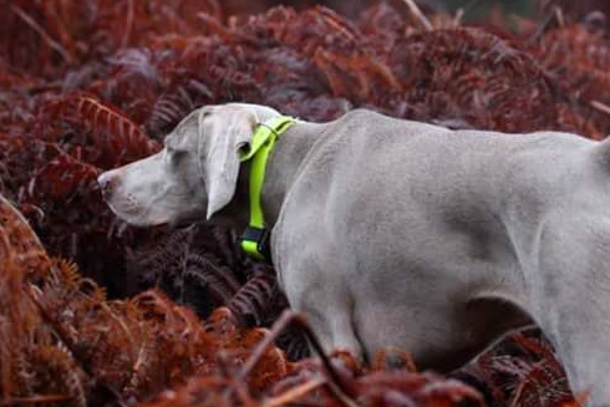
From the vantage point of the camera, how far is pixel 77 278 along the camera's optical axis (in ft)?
22.6

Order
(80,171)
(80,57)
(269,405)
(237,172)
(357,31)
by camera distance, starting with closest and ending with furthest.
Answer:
(269,405) → (237,172) → (80,171) → (357,31) → (80,57)

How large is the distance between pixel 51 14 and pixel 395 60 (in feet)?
10.1

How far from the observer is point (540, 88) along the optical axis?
35.6ft

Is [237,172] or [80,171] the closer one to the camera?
[237,172]

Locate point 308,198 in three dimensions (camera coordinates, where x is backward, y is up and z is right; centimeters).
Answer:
(-760, 2, 1)

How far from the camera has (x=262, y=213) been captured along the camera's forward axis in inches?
320

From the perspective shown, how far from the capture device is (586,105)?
12125mm

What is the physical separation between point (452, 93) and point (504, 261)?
4.12m

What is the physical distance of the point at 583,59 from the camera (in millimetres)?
12598

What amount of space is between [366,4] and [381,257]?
515 inches

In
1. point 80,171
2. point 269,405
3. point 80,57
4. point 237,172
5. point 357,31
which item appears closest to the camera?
point 269,405

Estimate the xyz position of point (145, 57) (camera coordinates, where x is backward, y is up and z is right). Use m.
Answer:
(-10.99, 0.66, -0.72)

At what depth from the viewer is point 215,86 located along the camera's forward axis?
10.3 m

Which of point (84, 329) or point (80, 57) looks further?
point (80, 57)

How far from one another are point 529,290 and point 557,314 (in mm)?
216

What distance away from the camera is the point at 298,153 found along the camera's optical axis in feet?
26.3

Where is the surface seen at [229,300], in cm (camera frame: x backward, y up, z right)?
(-858, -34, -27)

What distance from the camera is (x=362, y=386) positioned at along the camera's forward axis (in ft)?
17.3

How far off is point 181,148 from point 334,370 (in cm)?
309

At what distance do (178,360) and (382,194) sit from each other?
3.13 ft

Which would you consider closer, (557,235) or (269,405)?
(269,405)

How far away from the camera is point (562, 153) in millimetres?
6404
